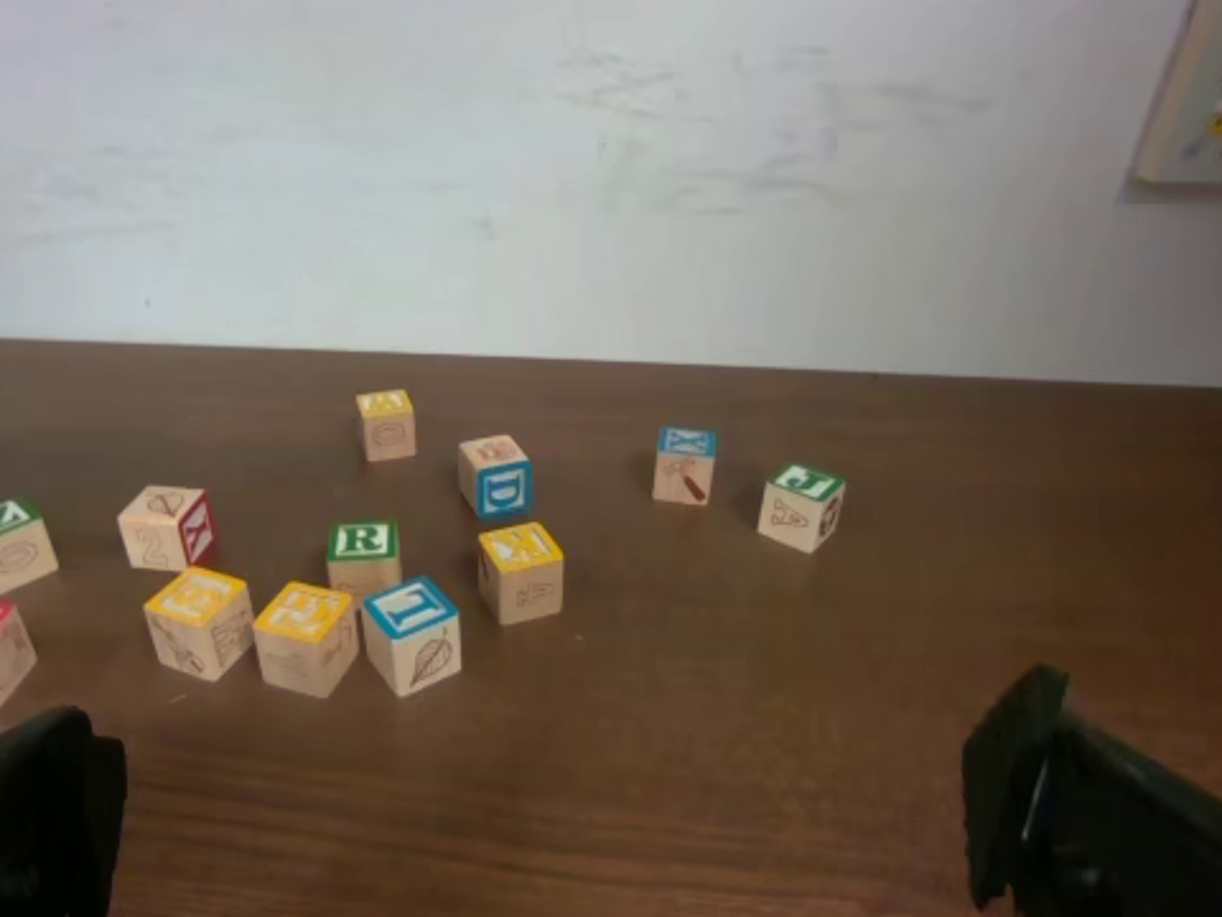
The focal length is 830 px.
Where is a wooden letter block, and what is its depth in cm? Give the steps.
Position in the image: (304, 622)
Opposite edges: (255, 628), (357, 650)
Size in pixels = sqrt((357 - 255)^2 + (650 - 628)^2) = 104 px
Actual size ≈ 4.2 cm
Distance = focal length * actual size / size in pixels = 830 * 4.2 / 104 = 33.5 cm
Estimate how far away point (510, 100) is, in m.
0.560
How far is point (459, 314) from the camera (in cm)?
64.0
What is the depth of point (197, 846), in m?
0.274
